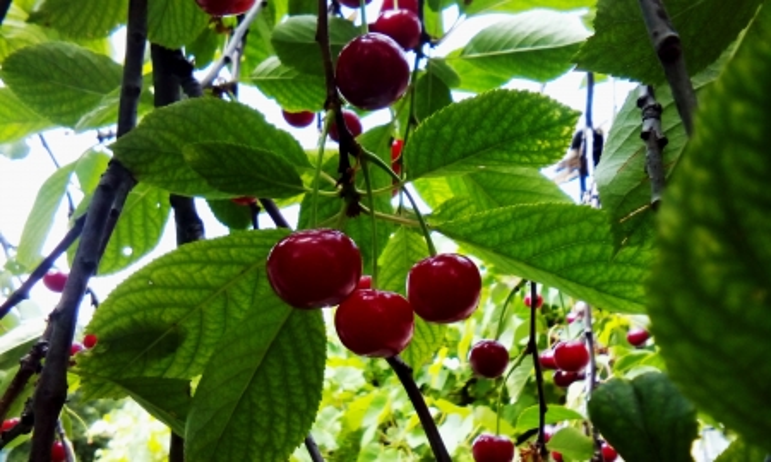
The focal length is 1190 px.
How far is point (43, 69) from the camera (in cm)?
43.2
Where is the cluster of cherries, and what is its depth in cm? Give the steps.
Location: (355, 296)
Opposite edges: (268, 271), (473, 310)
Apparent span = √((473 - 268)² + (310 - 271)²) = 209 px
Actual span ≈ 5.1 cm
Depth = focal length × actual span / apparent span = 1190 × 5.1 / 209 = 29.0 cm
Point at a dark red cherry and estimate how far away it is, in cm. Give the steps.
Location: (372, 72)
Opposite edges: (370, 110), (374, 33)
Apparent span = √((374 - 370)² + (110 - 33)²) = 77 px
Actual span ≈ 1.9 cm
Depth = focal length × actual span / apparent span = 1190 × 1.9 / 77 = 29.4 cm
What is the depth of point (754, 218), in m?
0.146
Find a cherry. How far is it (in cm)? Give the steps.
Location: (314, 267)
Opposite edges: (268, 274), (360, 260)
Apparent span = √((360 - 268)² + (274 - 260)²) = 93 px
Actual span ≈ 2.2 cm
Depth = focal length × actual span / apparent span = 1190 × 2.2 / 93 = 28.2 cm
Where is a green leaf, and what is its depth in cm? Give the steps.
Location: (177, 312)
Opposite edges: (83, 380), (286, 231)
Apparent span = √((286 - 83)² + (380 - 231)²) = 252 px
Actual span ≈ 6.6 cm
Depth = focal length × actual span / apparent span = 1190 × 6.6 / 252 = 31.2 cm
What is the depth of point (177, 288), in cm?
31.1
